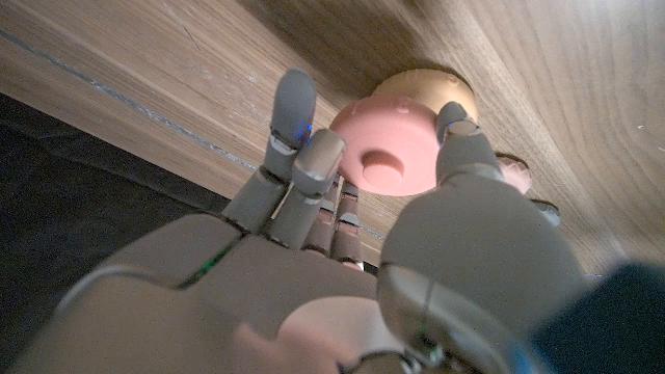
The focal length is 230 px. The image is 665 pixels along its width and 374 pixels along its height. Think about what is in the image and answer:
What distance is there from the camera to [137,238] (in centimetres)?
49.3

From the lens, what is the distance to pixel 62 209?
17.47 inches

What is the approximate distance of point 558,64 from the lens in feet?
0.480

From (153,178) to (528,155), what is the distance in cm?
67.8

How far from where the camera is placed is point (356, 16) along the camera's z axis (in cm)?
15.4

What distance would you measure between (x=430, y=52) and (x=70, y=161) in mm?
672

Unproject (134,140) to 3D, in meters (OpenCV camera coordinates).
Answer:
(-0.388, -0.097, 0.446)

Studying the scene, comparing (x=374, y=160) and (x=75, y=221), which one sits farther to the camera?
(x=75, y=221)

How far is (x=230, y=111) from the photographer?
0.283 m

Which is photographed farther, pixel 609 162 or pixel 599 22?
pixel 609 162

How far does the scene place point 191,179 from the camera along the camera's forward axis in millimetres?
553

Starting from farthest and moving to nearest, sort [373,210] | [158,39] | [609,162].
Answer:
[373,210]
[158,39]
[609,162]

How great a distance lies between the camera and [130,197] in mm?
503

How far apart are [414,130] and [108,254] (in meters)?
0.618

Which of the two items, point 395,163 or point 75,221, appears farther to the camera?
point 75,221

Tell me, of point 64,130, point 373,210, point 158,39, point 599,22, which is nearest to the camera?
point 599,22

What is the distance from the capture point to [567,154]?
20.2 cm

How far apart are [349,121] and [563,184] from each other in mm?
246

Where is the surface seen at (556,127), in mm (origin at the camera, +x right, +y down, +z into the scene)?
(174, -50, 183)

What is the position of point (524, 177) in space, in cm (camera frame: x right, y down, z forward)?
(17.8, -1.6, 22.0)

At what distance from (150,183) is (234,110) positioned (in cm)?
39.7

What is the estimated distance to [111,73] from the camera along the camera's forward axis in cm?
28.3

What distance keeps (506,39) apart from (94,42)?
37.9cm
